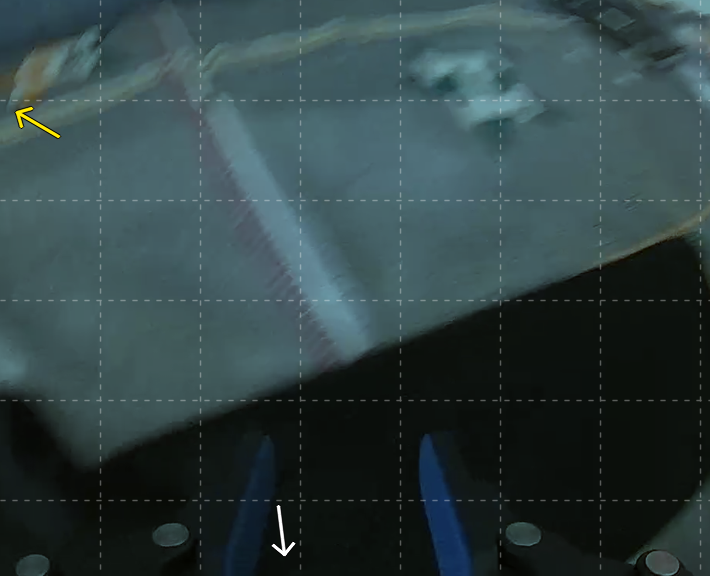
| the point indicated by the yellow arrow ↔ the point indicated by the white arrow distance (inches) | 11 |
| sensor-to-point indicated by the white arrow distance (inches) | 6 |
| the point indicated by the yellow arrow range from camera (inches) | 9 |
